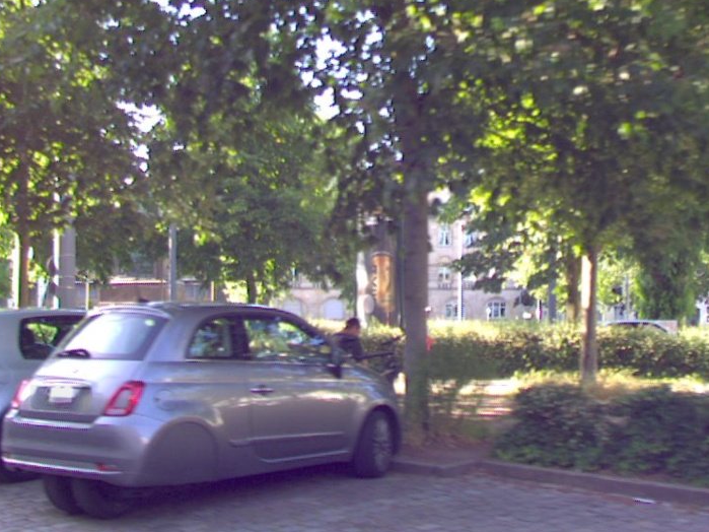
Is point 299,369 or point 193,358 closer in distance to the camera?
point 193,358

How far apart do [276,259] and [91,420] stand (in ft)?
122

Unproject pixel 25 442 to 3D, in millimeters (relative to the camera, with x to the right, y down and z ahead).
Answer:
(-2267, 1184, 6973)

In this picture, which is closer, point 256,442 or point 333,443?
point 256,442

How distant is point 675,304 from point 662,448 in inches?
1440

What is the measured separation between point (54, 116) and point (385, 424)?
249 inches

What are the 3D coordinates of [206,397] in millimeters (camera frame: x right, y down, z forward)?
(-1029, 888, 7017)

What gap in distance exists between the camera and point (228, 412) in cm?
721

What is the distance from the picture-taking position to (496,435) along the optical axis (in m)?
10.5

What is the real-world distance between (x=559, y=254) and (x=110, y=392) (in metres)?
17.1

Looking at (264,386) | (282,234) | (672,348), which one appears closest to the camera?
(264,386)

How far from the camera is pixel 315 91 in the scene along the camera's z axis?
12.6m

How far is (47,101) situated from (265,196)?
3276 centimetres

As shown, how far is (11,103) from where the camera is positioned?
1376 cm

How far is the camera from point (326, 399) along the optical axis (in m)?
8.00

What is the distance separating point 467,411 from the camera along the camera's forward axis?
10057mm

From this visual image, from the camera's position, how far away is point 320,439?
800cm

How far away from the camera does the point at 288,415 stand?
758 cm

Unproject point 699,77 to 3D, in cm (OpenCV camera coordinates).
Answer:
(313, -166, 920)

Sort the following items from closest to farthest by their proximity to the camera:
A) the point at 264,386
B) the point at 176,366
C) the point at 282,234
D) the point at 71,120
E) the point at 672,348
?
the point at 176,366
the point at 264,386
the point at 71,120
the point at 672,348
the point at 282,234

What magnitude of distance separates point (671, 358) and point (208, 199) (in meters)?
10.4

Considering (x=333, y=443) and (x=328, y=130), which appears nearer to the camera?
(x=333, y=443)

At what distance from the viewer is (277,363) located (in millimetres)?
8540
